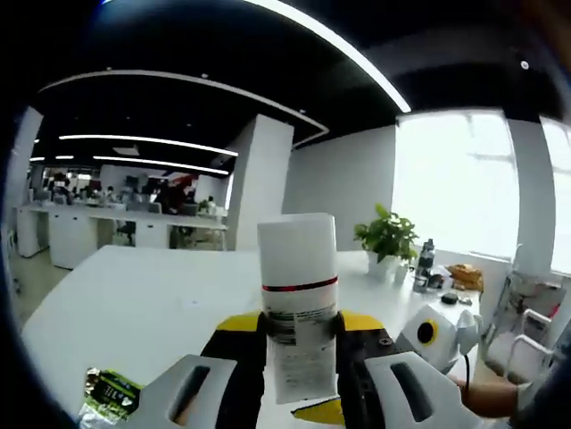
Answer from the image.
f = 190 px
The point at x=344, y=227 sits 281.9 cm from the camera.
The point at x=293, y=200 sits 394.4 cm from the camera.
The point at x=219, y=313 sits 40.7 cm from the camera.
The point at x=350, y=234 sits 272.9 cm from the camera.
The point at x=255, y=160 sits 270.7 cm from the camera.
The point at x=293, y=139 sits 370.1 cm from the camera.
